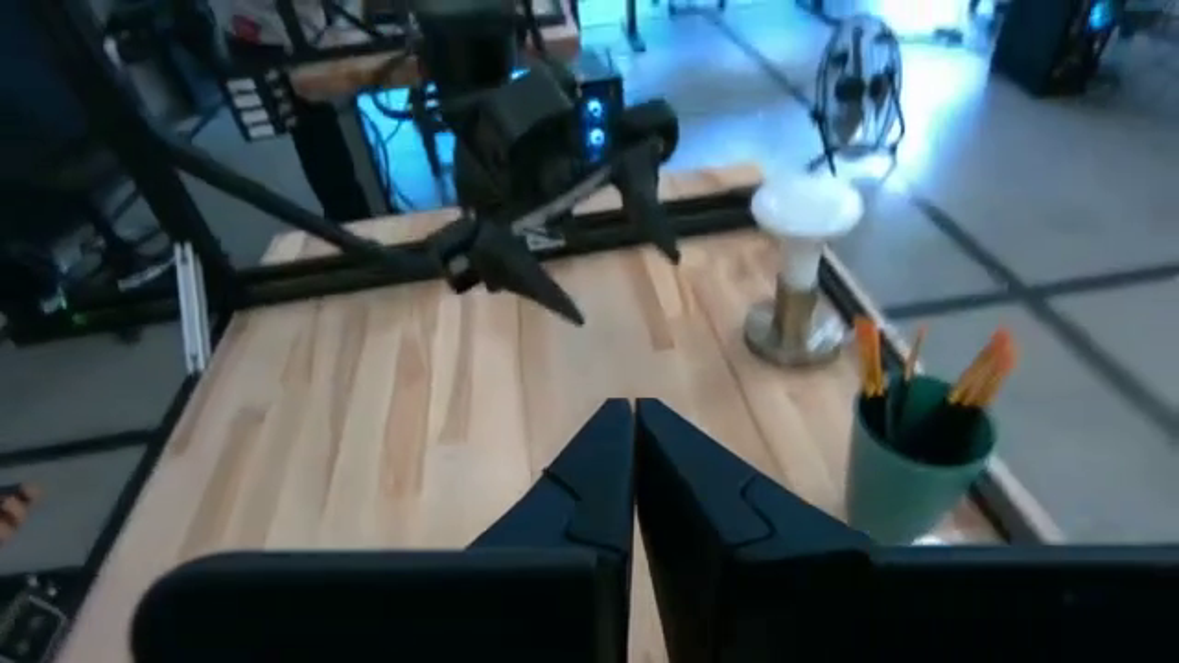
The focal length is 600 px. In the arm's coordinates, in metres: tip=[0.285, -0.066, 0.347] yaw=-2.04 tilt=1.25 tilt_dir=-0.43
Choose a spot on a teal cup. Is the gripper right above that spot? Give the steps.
Teal cup: at (914, 472)
Where the gripper would land: below the picture
Error right in the picture ≈ 0.163 m
Error up in the picture ≈ 0.158 m
Picture right, in the arm's axes = (cos(yaw), sin(yaw)) = (cos(-2.04), sin(-2.04)) = (-0.452, -0.892)
Picture up, in the arm's axes = (-sin(yaw), cos(yaw)) = (0.892, -0.452)
Move = error right · picture right + error up · picture up = 0.163 · (-0.452, -0.892) + 0.158 · (0.892, -0.452) = (0.067, -0.217) m
New position = tip + move = (0.285, -0.066) + (0.067, -0.217) = (0.352, -0.283) m
Distance to move = √(0.067² + (-0.217)²) = 0.227 m
Lined up (within 0.02 m)? 0.227 ≥ 0.02, so no
